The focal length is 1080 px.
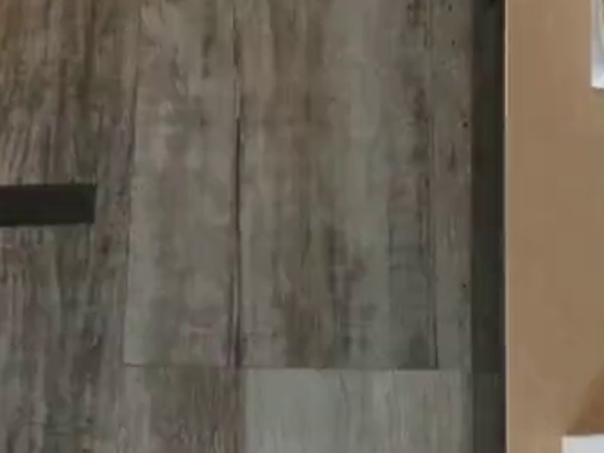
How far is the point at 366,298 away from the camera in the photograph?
0.470 metres

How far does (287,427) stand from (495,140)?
0.153 meters

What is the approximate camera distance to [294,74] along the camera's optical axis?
491mm

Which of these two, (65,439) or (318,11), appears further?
(318,11)

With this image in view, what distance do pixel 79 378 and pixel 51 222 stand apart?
70mm

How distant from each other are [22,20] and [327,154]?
15.4cm

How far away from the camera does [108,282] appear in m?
0.471

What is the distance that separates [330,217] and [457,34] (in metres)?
0.103

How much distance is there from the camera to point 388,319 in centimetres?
46.8

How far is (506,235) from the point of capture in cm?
40.1

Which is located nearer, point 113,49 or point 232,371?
point 232,371

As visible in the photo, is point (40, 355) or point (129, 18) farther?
point (129, 18)

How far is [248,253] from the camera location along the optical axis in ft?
1.554

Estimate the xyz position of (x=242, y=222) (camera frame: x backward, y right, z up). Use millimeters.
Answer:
(-477, -26, 2)

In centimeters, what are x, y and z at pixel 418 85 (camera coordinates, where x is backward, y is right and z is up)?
(-48.9, 5.3, 6.4)

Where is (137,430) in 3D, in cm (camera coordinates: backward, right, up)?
(-45.7, -7.0, -8.6)

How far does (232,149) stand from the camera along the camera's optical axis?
0.483 meters

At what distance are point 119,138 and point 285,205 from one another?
0.266ft

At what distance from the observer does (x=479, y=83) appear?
1.601 ft

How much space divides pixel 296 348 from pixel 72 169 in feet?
0.421

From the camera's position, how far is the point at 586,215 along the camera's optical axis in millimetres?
401
